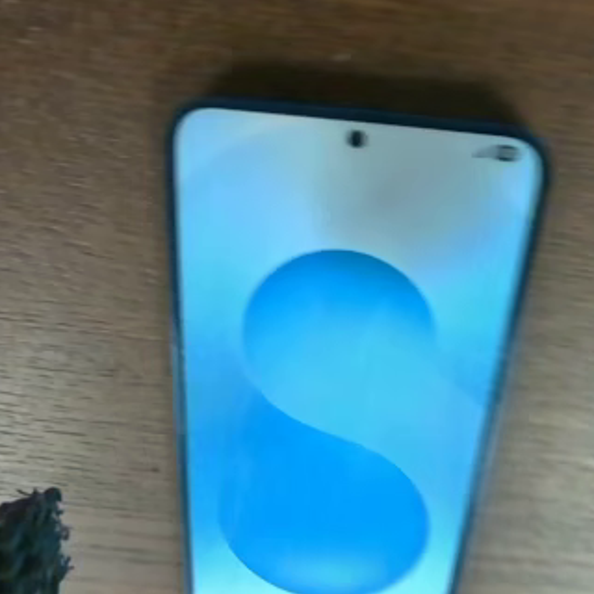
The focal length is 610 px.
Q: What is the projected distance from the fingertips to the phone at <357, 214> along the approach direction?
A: 0.048 metres
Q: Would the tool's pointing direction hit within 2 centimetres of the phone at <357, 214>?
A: No
